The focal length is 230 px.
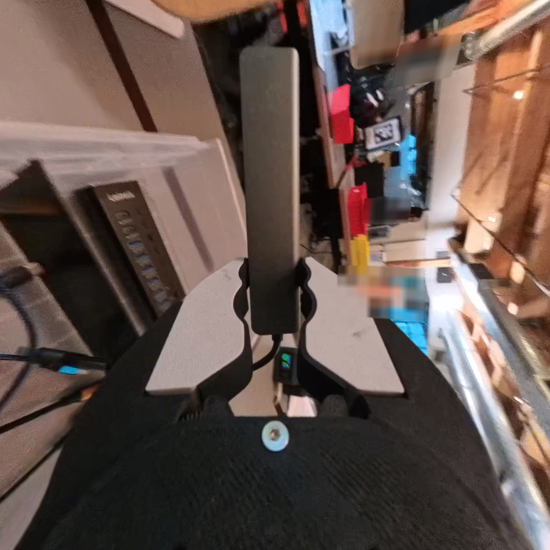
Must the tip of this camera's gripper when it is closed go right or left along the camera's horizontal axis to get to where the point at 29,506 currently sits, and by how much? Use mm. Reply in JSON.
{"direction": "left", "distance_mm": 174}

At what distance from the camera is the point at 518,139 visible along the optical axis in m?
3.75

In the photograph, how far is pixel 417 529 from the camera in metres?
0.04

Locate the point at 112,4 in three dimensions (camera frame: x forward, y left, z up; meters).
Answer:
(0.236, 0.167, 0.277)

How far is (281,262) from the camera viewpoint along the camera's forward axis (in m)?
0.12

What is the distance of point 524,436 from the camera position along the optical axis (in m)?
3.98

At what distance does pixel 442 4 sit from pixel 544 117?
4530 mm

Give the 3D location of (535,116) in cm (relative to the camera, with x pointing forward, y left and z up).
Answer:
(354.1, -400.2, 242.9)

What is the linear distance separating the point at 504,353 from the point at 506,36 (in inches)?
177.70

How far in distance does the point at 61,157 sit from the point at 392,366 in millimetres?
190

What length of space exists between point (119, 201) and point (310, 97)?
1.46 m

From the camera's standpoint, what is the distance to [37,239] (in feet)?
0.49

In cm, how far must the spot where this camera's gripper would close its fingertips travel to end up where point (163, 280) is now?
15.6

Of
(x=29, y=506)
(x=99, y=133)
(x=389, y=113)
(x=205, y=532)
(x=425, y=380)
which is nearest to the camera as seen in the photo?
(x=205, y=532)

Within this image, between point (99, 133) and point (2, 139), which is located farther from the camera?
point (99, 133)

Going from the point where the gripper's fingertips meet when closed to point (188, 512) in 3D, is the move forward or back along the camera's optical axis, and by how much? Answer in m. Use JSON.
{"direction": "back", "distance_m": 0.105}

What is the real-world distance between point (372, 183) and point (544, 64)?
3604 mm

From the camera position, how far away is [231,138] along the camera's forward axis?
166.9 cm

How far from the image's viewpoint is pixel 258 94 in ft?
0.35

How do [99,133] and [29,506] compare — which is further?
[29,506]

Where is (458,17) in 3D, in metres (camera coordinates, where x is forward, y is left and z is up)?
(4.268, -3.399, 4.755)

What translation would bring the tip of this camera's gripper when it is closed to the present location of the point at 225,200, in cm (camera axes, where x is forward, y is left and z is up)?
(10.4, 5.3, 7.2)

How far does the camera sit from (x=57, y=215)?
0.13 meters

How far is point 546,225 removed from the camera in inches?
127.26

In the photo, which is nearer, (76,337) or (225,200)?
(76,337)

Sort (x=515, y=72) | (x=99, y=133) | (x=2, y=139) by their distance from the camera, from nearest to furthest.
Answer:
(x=2, y=139) → (x=99, y=133) → (x=515, y=72)

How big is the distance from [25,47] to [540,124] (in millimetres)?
5879
